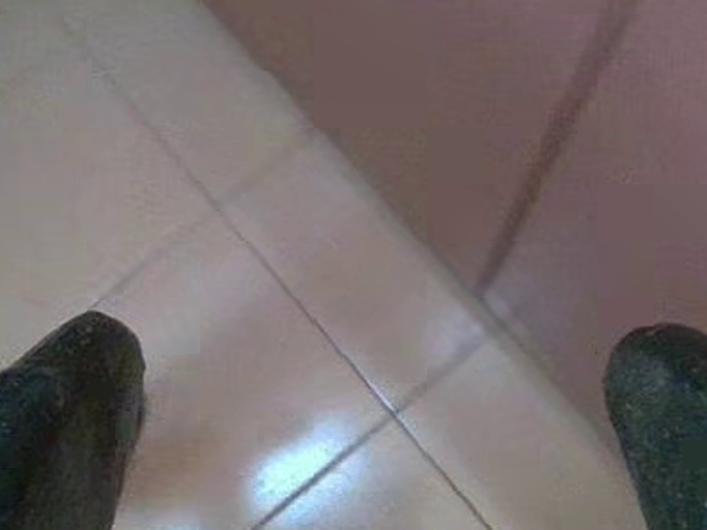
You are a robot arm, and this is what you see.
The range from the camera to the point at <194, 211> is 79.0 cm.
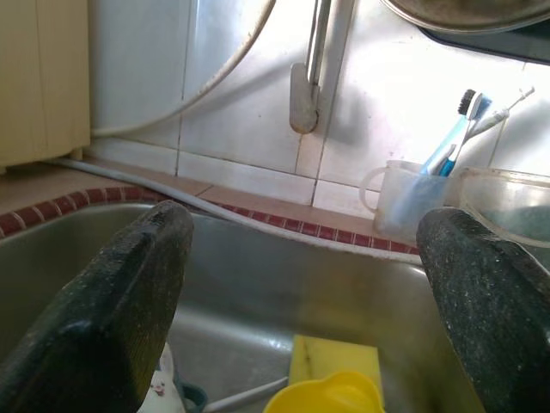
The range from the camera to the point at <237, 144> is 44.4 cm.
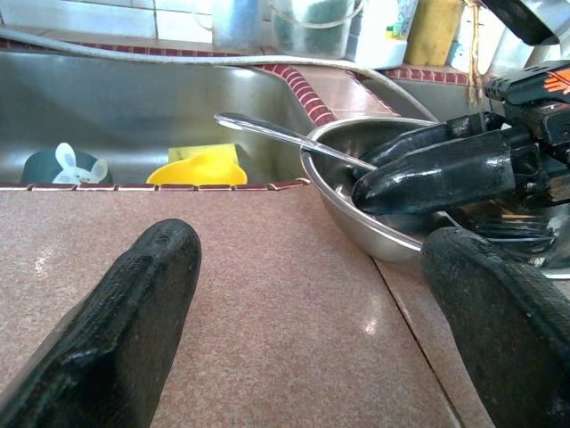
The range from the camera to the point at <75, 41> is 43.6 cm.
